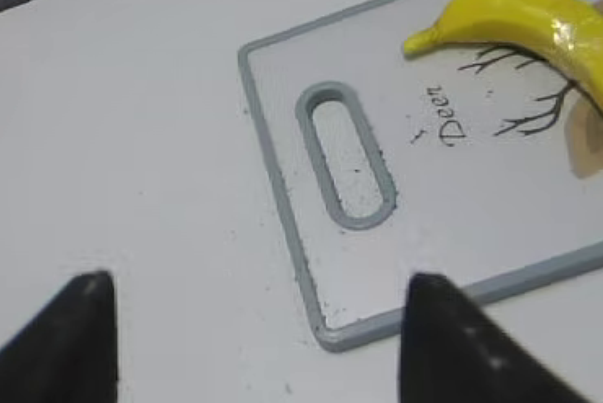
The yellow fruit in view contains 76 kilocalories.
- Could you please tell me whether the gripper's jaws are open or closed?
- They are open.
- Would you say the board at column 434, row 227 is left or right of the gripper?
- The board at column 434, row 227? right.
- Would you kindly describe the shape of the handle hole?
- The handle hole is a long oval with rounded ends.
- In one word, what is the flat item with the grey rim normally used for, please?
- Cutting
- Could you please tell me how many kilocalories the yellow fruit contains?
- The yellow fruit contains 76 kilocalories.
